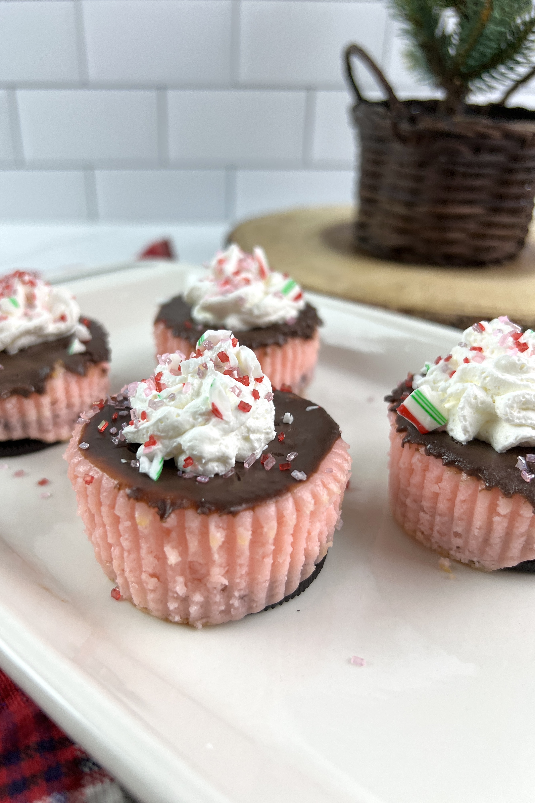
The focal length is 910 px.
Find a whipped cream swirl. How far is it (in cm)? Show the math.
Location: (202, 409)
Edge pixels: (138, 450), (261, 372)
Size in the image = √((261 - 138)² + (450 - 372)²) = 146 px
Real size ≈ 3.6 cm
Depth = focal length × real size / size in the image = 910 × 3.6 / 146 = 22.4 cm
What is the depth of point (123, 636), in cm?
21.6
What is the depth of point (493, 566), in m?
0.24
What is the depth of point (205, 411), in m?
0.22
